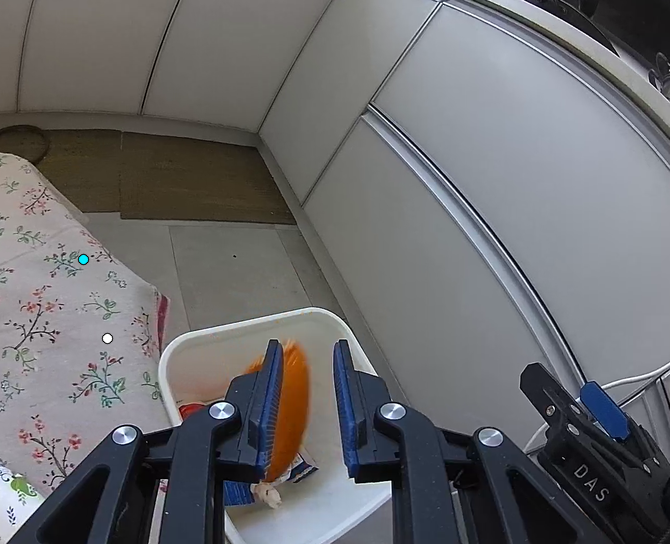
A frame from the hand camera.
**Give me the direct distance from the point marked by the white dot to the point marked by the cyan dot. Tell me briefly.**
About 0.092 m, straight-line.

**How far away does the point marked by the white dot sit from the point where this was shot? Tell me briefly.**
Roughly 0.211 m from the viewpoint.

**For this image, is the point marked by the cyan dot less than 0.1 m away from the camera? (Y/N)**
N

